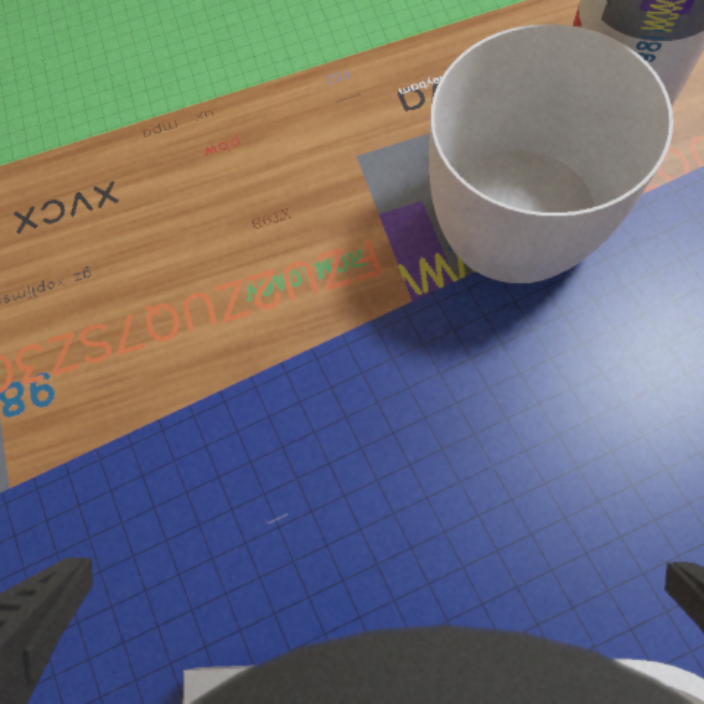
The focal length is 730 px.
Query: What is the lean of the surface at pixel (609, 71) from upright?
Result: About 1°.
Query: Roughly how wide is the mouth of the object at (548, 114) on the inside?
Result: About 74 mm.
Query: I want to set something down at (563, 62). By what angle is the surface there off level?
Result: About 89°.
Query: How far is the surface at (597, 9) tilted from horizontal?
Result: About 90°.
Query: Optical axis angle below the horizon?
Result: About 69°.
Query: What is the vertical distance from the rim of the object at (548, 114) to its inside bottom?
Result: About 61 mm.
